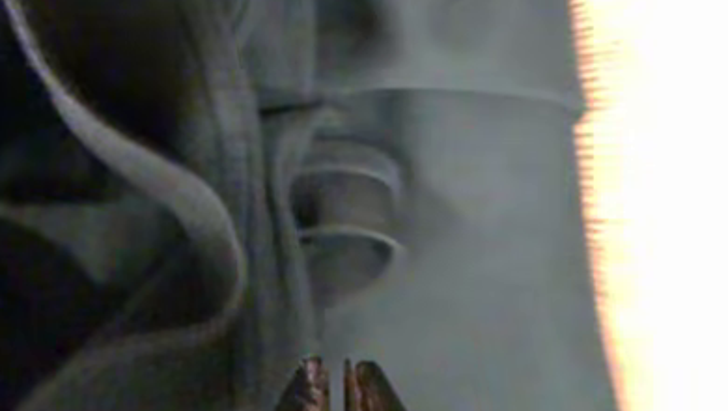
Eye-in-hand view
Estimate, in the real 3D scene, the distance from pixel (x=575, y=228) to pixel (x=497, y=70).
I get 52 mm.
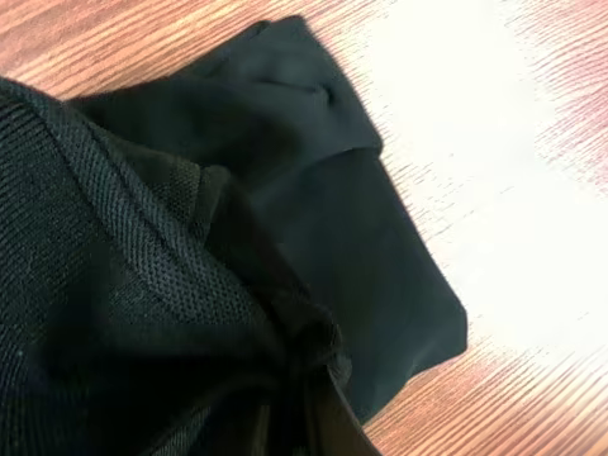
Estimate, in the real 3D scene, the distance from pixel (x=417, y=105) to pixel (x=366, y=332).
I get 120 mm.
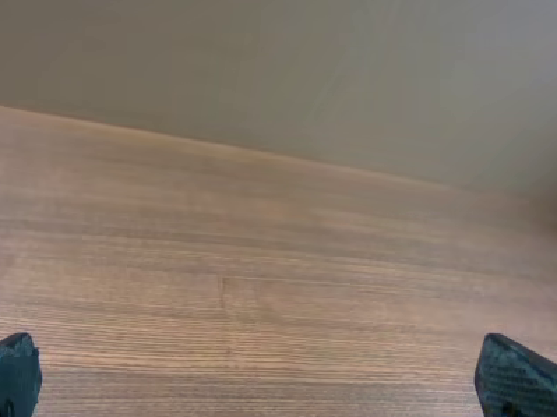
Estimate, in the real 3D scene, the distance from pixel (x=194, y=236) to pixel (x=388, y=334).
I get 194 mm.
